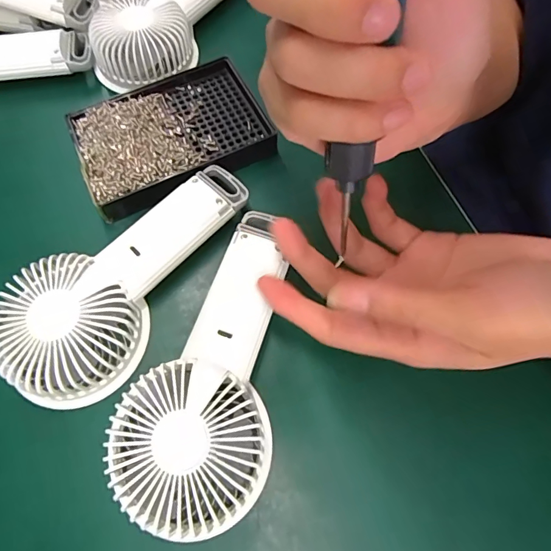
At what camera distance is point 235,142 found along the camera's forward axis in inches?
12.02

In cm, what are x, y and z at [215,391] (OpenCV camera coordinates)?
(-3.3, 5.9, 22.5)

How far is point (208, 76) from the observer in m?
0.32

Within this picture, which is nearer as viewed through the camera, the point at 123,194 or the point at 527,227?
the point at 123,194

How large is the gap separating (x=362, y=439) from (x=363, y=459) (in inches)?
0.41

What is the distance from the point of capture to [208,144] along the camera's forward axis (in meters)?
0.30

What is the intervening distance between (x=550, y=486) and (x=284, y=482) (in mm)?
143

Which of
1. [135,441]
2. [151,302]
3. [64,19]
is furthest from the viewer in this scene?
[64,19]

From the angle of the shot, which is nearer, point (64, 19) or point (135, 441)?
point (135, 441)

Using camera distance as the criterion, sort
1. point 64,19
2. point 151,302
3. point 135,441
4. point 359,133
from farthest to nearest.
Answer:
point 64,19 → point 151,302 → point 135,441 → point 359,133

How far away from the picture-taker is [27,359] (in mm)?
223

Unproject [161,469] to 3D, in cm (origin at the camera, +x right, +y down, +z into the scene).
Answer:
(-5.6, 9.1, 20.8)

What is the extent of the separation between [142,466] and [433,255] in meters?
0.19

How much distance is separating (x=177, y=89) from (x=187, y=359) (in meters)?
0.21

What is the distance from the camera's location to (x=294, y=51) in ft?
0.44

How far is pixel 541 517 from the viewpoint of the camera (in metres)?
0.25

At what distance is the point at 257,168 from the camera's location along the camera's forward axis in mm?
315

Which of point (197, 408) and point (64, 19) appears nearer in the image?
point (197, 408)

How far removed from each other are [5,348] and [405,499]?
23.3 centimetres

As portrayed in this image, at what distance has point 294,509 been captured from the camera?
24.3cm

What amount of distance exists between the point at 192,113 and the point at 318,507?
0.895 feet

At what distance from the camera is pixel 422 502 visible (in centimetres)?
25.3

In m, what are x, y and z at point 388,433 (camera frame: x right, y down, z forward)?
(0.064, 0.090, 0.266)
